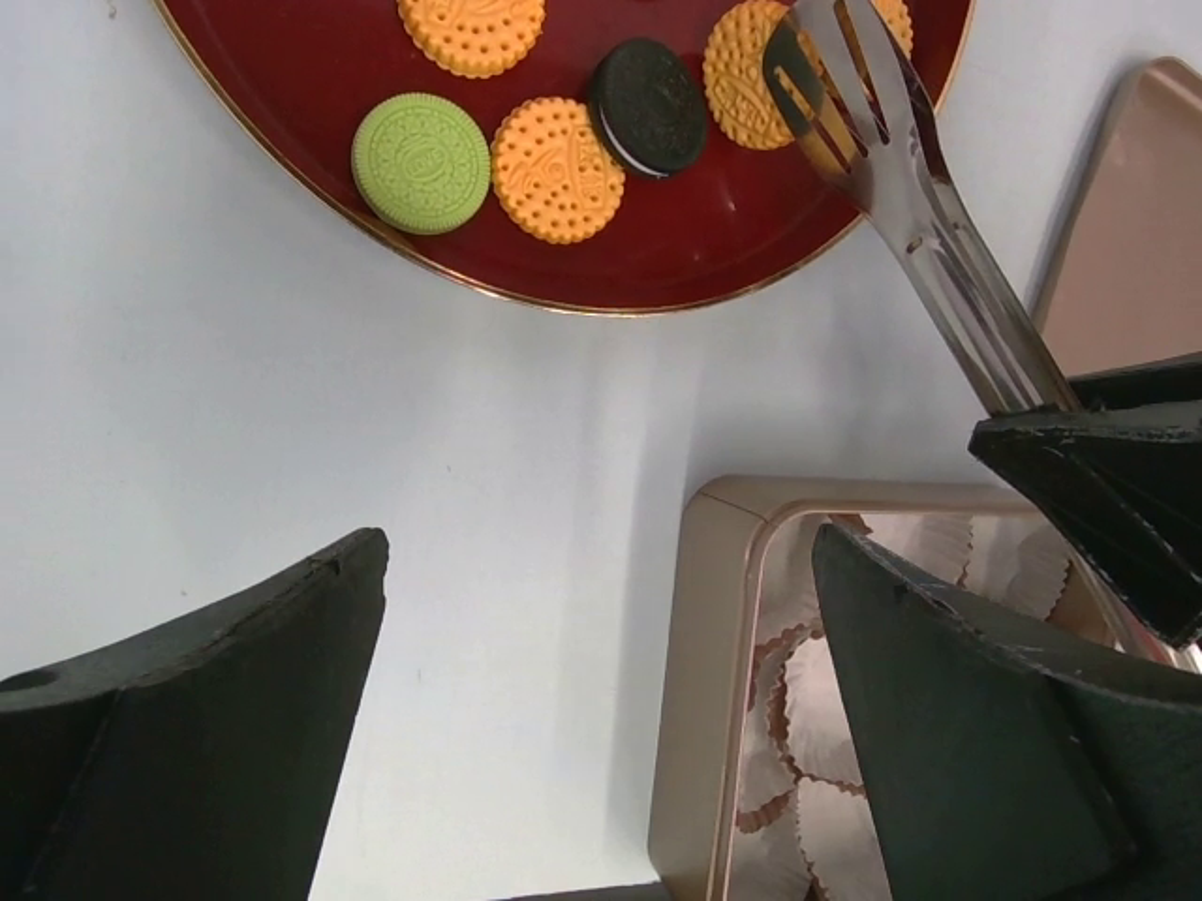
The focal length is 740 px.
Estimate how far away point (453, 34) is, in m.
0.235
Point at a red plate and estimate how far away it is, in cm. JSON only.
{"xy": [297, 66], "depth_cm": 22.9}
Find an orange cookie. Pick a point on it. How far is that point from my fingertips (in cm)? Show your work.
Where the fingertips would meet: pixel (597, 543), depth ~ 14.9 cm
Orange cookie: pixel (556, 183), depth ~ 24.9 cm
Forward = object depth - fingertip depth = 24.9 - 14.9 = 10.0 cm
Right of the fingertips ~ -1.5 cm
Down from the fingertips ~ -11.1 cm
Straight-line distance = sqrt(forward**2 + right**2 + down**2) = sqrt(10.0**2 + (-1.5)**2 + (-11.1)**2) = 15.0 cm
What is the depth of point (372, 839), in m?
0.273
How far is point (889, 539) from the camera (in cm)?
32.3
